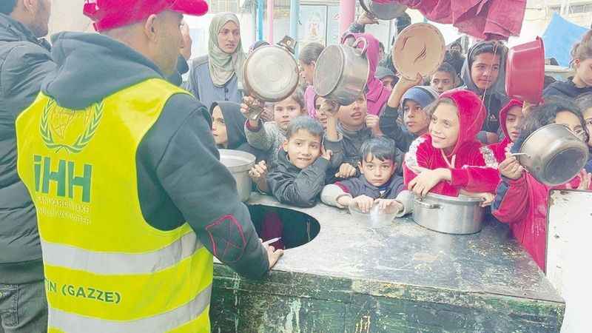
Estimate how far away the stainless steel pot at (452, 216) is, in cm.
173.7
